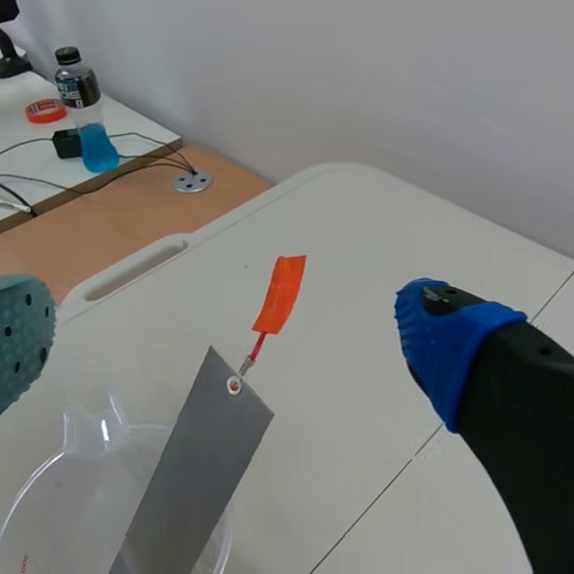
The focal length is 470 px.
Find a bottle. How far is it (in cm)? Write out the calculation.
Position in the image: (74, 78)
Opposite edges: (65, 48), (106, 170)
Apparent size = √((106 - 65)² + (170 - 48)²) = 129 px
Physical size ≈ 22.6 cm
Distance from the camera = focal length · physical size / apparent size = 470 · 22.6 / 129 = 82.3 cm
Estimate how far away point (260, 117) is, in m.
0.825
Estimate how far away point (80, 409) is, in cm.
31.9
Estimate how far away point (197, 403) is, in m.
0.199
